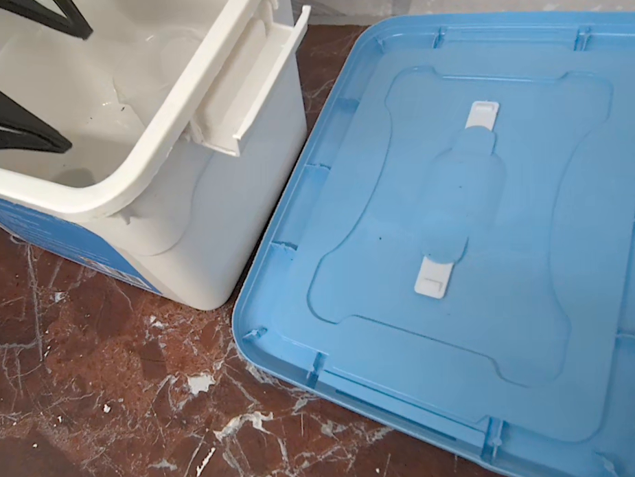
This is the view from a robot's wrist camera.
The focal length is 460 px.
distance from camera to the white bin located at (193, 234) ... 27.7 cm
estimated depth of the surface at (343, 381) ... 30.9 cm
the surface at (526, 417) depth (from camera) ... 28.4 cm
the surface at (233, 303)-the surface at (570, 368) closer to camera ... The surface at (570, 368)
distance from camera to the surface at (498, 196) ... 35.9 cm
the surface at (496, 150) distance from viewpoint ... 37.9 cm
